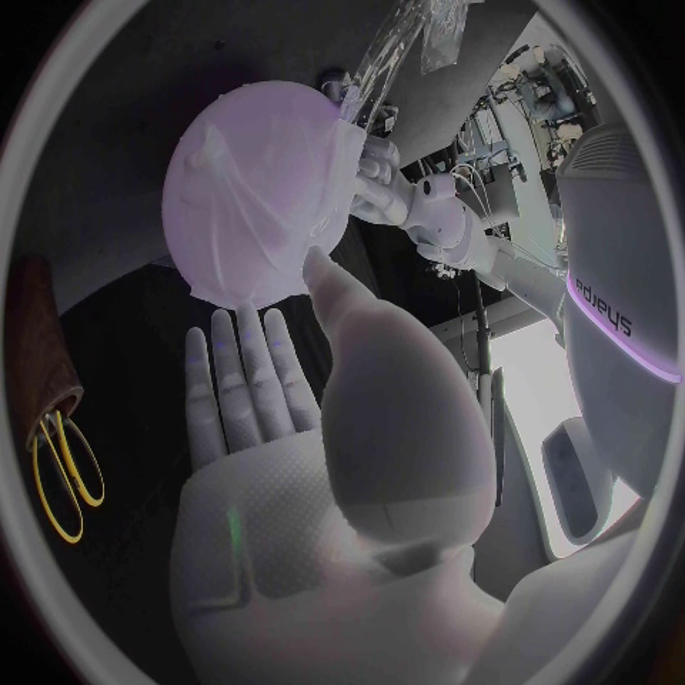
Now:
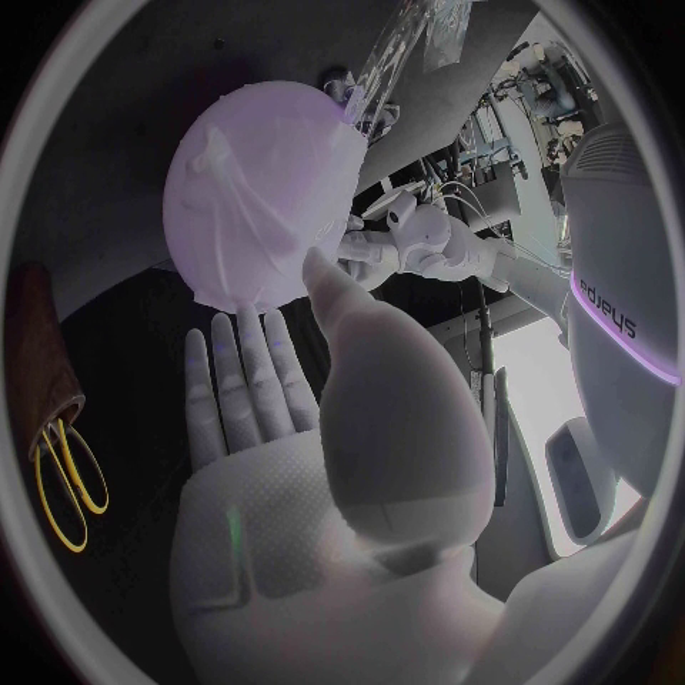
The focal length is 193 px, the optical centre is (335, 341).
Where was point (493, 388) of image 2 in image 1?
[490, 389]
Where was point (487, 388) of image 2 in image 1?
[484, 389]
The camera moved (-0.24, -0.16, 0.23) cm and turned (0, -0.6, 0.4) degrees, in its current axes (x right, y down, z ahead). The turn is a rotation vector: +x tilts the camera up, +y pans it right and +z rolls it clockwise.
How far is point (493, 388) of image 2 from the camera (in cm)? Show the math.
Same point in image 1: (490, 389)
Lens distortion: too large to triangulate
Depth by eye ≈ 47.4 cm
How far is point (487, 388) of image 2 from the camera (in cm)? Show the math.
Same point in image 1: (484, 389)
Lens distortion: too large to triangulate
Depth by eye ≈ 48.7 cm
